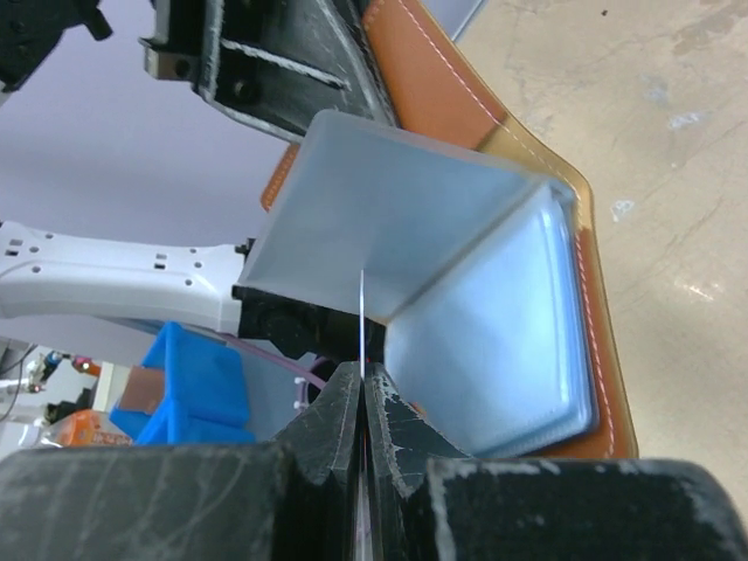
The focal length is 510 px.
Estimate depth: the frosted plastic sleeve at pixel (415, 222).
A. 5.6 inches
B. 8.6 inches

A

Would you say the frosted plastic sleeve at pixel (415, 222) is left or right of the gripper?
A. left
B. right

B

